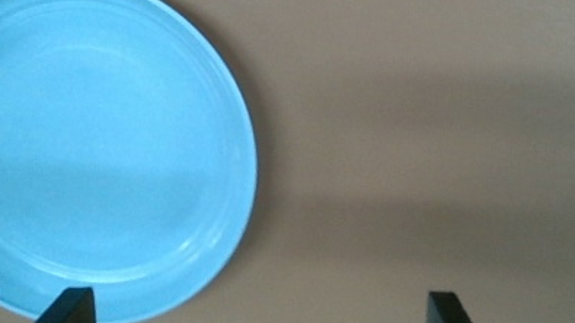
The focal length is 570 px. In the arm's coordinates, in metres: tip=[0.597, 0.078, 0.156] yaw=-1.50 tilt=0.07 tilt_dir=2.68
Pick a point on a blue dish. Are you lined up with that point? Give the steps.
Blue dish: at (72, 137)
Going straight down, the gripper lands at: (291, 156)
Error right in the image ~ -0.123 m
Error up in the image ~ 0.012 m
Image right, in the arm's axes = (cos(yaw), sin(yaw)) = (cos(-1.50), sin(-1.50)) = (0.071, -0.997)
Image up, in the arm's axes = (-sin(yaw), cos(yaw)) = (0.997, 0.071)
Move = error right * image right + error up * image up = -0.123 * (0.071, -0.997) + 0.012 * (0.997, 0.071) = (0.003, 0.123) m
New position = tip + move = (0.597, 0.078) + (0.003, 0.123) = (0.600, 0.201) m
Length of the move = sqrt(0.003**2 + 0.123**2) = 0.123 m
Lined up (within 0.02 m)? 0.123 >= 0.02, so no
